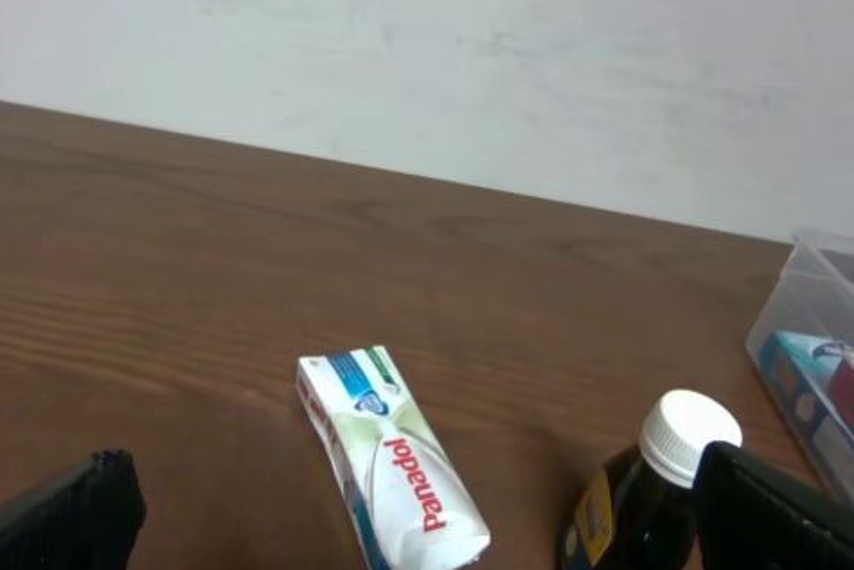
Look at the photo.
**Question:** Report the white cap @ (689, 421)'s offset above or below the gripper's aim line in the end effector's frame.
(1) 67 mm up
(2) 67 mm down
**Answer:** 2

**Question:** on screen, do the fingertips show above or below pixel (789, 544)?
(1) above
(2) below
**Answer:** 1

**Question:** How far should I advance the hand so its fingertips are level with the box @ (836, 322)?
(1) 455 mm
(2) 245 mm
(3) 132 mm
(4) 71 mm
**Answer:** 2

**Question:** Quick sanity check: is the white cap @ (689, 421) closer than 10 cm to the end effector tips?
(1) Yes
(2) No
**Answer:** 2

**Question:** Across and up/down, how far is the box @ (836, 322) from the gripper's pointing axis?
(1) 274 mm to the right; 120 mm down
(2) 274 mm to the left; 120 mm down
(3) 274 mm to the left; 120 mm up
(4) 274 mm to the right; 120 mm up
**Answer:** 1

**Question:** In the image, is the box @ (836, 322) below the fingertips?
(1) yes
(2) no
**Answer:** 2

